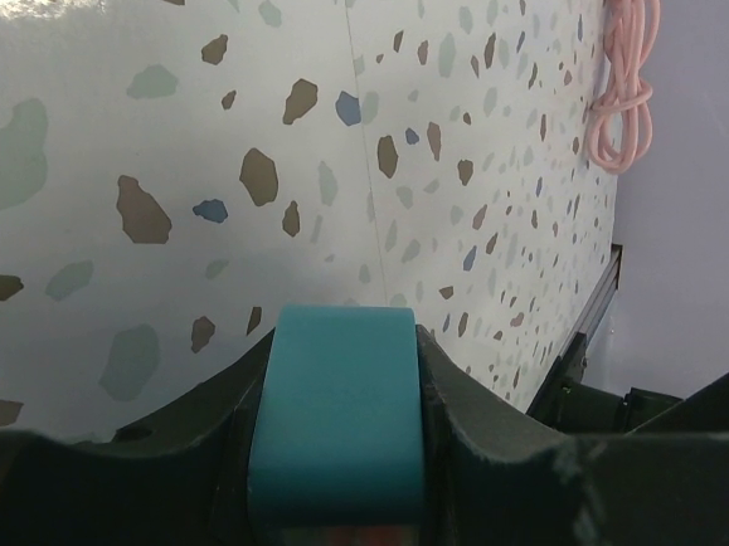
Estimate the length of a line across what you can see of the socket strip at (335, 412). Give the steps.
Real size ≈ 4.4 cm
Opposite edges: (335, 307), (335, 525)
Size in the image = 525 - 307 = 218 px
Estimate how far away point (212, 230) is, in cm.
14.7
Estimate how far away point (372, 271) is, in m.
0.218
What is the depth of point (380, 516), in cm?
8.3
